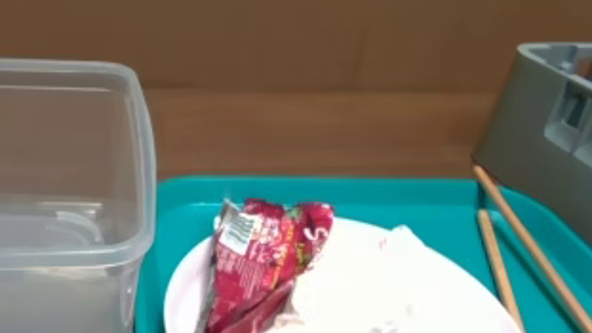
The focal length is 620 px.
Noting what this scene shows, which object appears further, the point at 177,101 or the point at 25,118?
the point at 177,101

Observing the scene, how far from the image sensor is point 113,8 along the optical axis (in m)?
0.55

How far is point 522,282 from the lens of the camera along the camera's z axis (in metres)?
0.42

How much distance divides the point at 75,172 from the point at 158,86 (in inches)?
9.50

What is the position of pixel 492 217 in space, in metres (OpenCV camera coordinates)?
(0.138, 0.037, 0.470)

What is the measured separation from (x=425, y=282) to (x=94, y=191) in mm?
212

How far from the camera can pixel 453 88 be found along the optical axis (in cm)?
71.0

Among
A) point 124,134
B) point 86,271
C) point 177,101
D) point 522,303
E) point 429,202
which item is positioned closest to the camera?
point 86,271

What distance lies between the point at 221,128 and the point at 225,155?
4.8 centimetres

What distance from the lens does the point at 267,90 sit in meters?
0.64

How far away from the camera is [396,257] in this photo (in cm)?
38.5

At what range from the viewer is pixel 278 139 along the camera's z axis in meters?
0.54

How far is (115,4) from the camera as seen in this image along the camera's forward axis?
55.2 centimetres

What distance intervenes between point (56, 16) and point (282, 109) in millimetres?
228

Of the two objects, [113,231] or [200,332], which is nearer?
[200,332]

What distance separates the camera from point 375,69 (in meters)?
0.67

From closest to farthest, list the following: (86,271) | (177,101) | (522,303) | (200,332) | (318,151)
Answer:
(86,271) → (200,332) → (522,303) → (318,151) → (177,101)

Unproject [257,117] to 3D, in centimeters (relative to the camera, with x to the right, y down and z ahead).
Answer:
(-3.7, -4.6, 57.9)

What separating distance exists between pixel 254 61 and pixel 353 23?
10.5 centimetres

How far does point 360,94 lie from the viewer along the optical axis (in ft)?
2.18

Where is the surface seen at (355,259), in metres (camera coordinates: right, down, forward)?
(0.033, 0.054, 0.368)

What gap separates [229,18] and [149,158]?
1.154 ft
